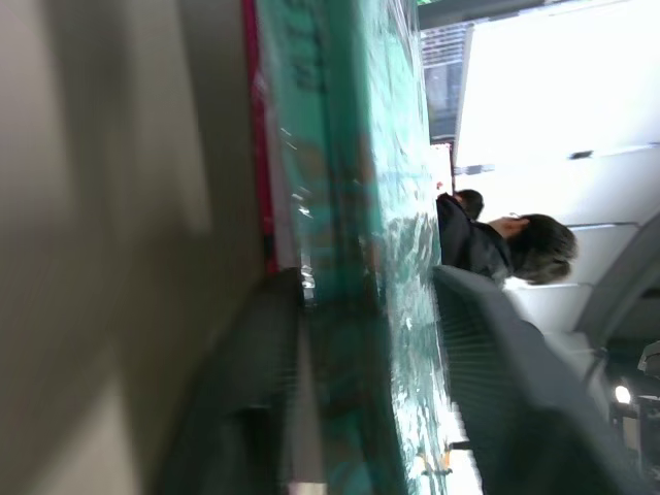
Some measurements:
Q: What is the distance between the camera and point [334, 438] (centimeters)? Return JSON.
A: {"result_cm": 8.2}
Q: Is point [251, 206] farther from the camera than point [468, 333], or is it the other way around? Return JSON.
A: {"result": "point [251, 206]"}
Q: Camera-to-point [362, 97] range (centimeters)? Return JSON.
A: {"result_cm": 7.6}
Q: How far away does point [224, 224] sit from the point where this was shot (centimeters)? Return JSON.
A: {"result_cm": 12.3}
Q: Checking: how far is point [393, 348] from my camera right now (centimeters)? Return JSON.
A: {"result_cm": 8.4}
